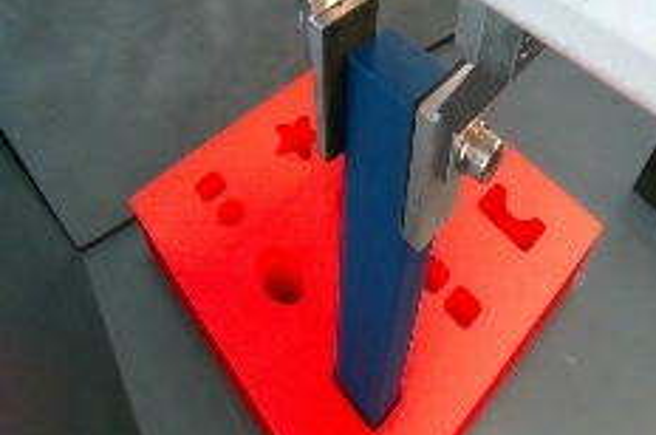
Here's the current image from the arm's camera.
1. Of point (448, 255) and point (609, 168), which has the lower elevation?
Point (609, 168)
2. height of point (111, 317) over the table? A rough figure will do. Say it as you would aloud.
Zero centimetres
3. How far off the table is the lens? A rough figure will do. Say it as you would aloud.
Twenty-eight centimetres
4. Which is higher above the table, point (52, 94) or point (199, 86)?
Point (52, 94)
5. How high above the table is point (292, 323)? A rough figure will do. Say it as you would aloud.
Five centimetres
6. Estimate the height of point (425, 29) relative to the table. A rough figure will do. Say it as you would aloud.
Two centimetres
